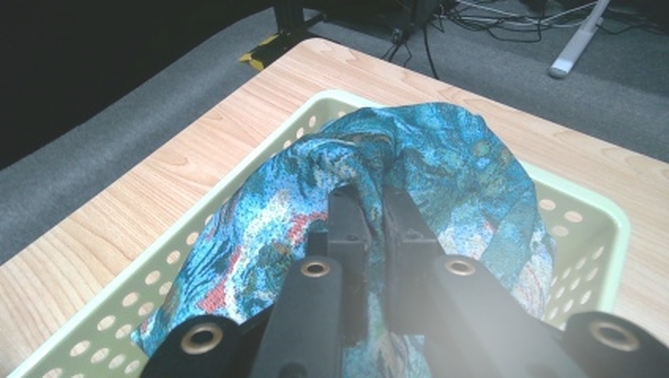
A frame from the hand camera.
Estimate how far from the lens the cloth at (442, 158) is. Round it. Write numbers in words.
fourteen centimetres
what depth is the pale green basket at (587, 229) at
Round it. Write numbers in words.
twenty centimetres
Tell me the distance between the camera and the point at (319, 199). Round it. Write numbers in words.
eleven centimetres
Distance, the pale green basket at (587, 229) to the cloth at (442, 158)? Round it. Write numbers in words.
twelve centimetres
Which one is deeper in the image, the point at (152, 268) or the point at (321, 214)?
the point at (152, 268)
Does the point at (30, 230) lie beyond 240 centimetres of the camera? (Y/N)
N
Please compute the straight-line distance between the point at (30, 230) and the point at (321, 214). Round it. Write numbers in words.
one hundred thirty-three centimetres
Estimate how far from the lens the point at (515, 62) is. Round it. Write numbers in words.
one hundred forty-seven centimetres
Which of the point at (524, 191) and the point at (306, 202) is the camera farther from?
the point at (524, 191)
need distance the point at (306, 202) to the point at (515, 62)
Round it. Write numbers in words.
one hundred sixty-seven centimetres
